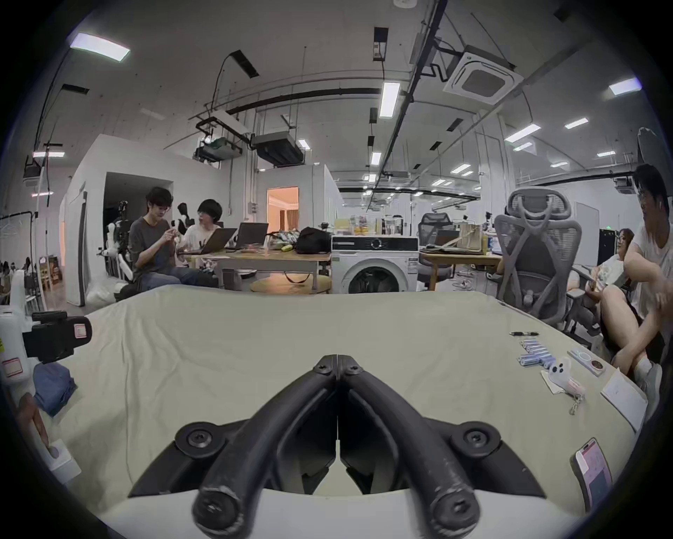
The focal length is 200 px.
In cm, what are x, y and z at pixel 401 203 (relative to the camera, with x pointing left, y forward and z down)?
(-263.6, 756.4, -268.6)

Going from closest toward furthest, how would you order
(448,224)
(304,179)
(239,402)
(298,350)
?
(239,402)
(298,350)
(448,224)
(304,179)

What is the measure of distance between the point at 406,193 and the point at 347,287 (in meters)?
7.54

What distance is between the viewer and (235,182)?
5362 millimetres

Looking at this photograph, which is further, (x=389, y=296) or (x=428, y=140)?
(x=428, y=140)

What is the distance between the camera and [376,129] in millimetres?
6168

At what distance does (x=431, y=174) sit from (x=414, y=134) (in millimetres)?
1901

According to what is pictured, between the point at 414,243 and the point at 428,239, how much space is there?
1249 millimetres

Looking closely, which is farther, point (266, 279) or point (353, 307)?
point (266, 279)

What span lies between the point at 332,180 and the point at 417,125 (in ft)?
12.81

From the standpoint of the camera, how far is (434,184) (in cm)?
746.4

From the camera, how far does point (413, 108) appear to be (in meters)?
4.72

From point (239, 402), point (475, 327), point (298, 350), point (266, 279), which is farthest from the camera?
point (266, 279)

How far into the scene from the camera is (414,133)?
6.28m

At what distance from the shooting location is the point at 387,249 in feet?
4.11

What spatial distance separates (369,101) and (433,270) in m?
6.23

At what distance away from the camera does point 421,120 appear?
5.29 m

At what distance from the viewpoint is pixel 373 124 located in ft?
19.66

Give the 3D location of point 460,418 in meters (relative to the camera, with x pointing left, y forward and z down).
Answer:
(-0.208, 0.230, 0.251)

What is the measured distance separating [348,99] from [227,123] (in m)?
3.65

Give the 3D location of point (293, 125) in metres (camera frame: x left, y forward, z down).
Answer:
(1.491, 5.681, -5.010)

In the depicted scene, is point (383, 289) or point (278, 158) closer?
point (383, 289)

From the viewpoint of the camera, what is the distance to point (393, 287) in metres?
1.35
